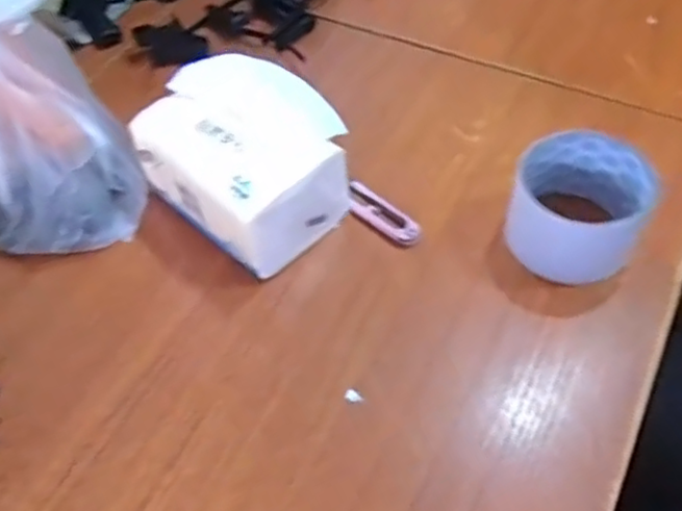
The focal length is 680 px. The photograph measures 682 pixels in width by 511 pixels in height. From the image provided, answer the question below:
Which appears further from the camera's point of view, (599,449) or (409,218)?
(409,218)

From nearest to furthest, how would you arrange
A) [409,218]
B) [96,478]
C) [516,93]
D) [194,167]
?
[96,478] → [194,167] → [409,218] → [516,93]

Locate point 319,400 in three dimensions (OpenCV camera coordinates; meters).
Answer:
(-0.013, 0.088, 0.416)

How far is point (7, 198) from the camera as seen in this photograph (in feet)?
1.508

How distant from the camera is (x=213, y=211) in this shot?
44.3cm

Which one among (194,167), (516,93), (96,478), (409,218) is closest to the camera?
(96,478)

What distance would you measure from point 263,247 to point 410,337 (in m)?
0.111

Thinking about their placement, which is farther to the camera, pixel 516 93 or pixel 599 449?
pixel 516 93

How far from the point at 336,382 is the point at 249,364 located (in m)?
0.057

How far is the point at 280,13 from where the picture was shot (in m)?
0.622

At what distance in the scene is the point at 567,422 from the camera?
15.88 inches

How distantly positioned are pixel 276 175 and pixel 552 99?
0.256m

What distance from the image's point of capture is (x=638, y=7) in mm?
634

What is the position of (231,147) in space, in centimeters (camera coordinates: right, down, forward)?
(-7.0, -7.0, 43.4)

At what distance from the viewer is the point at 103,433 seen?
1.334ft

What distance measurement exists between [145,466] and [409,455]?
15.4 cm

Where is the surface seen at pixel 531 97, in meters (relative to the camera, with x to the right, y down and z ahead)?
(0.155, -0.129, 0.557)

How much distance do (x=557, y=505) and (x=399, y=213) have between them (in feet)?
0.702

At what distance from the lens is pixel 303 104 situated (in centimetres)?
45.8

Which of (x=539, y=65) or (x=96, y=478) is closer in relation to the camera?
(x=96, y=478)

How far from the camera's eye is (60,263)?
48.2cm

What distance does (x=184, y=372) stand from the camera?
1.407ft

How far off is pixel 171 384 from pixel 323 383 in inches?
3.77
